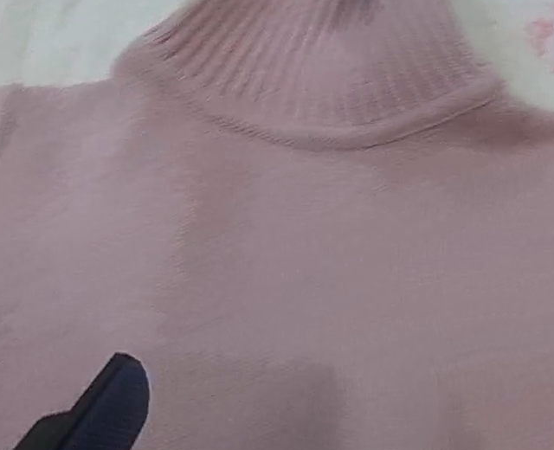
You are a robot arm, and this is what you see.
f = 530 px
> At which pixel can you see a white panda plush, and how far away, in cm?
I can't find the white panda plush in this picture.
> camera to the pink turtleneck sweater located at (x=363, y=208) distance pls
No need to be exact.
22 cm.
